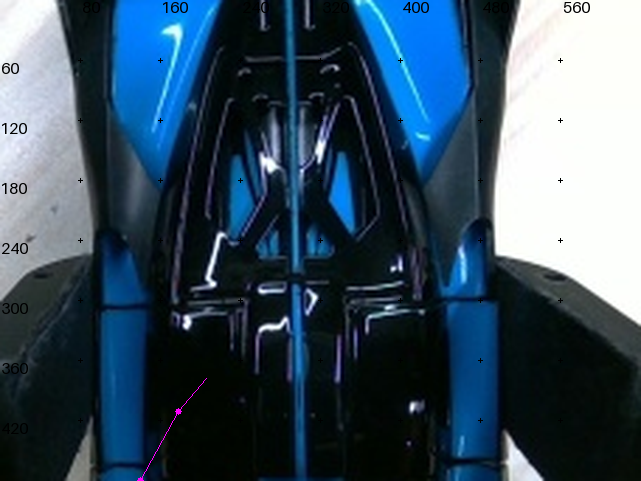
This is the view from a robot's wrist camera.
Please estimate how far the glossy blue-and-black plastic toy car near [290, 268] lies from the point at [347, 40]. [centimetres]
3 centimeters
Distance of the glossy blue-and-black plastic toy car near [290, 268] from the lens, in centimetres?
8 centimeters
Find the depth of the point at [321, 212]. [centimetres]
8 centimeters
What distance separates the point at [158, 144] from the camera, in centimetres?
8 centimeters
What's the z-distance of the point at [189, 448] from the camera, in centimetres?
8 centimeters
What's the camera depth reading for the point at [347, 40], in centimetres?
8 centimeters
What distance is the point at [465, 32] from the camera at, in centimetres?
8 centimeters
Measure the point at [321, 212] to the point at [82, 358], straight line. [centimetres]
4 centimeters
